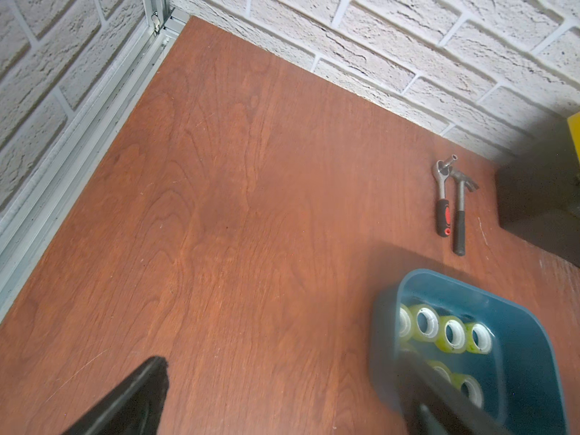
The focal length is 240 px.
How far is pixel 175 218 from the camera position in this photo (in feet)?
1.003

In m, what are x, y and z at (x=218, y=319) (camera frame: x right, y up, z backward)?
(-0.083, -0.112, -0.280)

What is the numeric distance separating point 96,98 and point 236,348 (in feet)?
1.293

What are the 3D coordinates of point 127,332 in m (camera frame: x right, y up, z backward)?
(-0.171, -0.113, -0.250)

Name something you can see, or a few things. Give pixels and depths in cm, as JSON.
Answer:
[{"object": "box", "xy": [529, 376], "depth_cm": 33.5}]

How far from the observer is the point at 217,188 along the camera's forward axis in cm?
33.7

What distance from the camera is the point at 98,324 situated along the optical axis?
0.245 m

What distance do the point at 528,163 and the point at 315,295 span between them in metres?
0.479

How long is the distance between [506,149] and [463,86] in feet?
0.653

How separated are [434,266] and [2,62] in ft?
1.938

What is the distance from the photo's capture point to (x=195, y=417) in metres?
0.243

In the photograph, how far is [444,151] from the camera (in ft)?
1.700

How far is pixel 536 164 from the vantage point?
1.490 feet

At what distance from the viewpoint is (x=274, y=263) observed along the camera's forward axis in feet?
1.062

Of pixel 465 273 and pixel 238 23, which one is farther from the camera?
pixel 238 23

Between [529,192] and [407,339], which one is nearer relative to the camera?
[407,339]

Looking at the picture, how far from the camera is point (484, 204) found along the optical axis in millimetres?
497

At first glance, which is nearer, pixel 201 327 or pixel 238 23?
pixel 201 327
